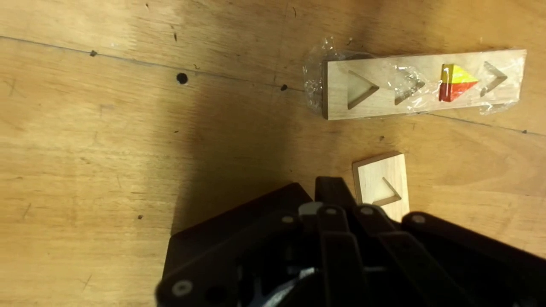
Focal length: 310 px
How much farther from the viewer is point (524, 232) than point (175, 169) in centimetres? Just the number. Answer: 12.0
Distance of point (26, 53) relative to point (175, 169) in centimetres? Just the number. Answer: 14.1
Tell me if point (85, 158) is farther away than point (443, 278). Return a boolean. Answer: true
